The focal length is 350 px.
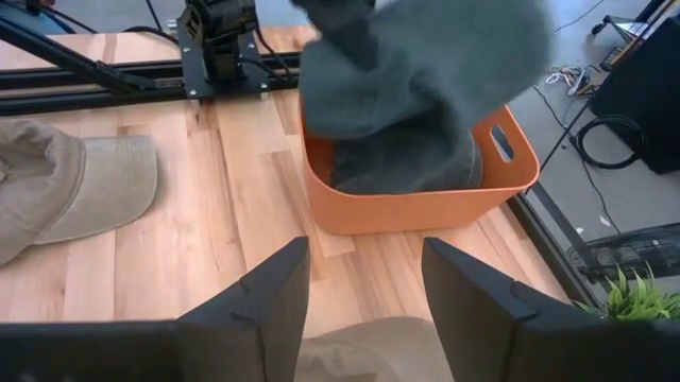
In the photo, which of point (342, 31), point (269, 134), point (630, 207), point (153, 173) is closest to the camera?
point (342, 31)

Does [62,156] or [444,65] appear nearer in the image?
[444,65]

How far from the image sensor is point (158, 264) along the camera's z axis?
0.389 m

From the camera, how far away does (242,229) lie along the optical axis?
0.430 m

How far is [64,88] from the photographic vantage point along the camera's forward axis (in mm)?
500

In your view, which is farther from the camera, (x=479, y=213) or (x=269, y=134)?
(x=269, y=134)

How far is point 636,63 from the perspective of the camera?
1829 mm

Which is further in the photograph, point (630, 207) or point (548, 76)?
point (548, 76)

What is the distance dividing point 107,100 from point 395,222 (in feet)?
1.463

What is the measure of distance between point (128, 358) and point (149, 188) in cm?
43.0

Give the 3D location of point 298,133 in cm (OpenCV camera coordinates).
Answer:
(-6.0, -9.3, 53.3)

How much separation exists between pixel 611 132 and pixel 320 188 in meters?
2.369

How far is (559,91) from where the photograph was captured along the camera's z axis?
224.5 cm

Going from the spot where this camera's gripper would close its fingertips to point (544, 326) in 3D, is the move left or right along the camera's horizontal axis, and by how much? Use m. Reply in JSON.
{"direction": "right", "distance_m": 0.024}

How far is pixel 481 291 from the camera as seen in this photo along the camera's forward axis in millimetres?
72

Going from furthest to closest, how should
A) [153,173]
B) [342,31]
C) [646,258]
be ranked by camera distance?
[646,258]
[153,173]
[342,31]

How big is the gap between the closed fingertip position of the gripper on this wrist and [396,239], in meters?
0.356

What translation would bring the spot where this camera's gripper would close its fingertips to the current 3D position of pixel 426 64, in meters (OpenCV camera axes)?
(0.055, -0.114, 0.144)

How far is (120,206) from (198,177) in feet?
0.320

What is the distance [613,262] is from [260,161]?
140.7 cm

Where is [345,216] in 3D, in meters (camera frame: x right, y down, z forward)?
(0.010, 0.026, 0.384)

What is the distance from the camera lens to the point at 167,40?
23.78 inches

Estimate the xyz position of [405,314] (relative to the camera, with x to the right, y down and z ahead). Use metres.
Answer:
(0.080, 0.142, 0.401)

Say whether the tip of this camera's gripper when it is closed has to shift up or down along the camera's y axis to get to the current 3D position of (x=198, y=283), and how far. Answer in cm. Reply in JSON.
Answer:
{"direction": "down", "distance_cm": 8.3}

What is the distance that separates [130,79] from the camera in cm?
49.0

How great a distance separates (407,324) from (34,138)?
46.7 cm

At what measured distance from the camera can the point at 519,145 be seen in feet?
1.406
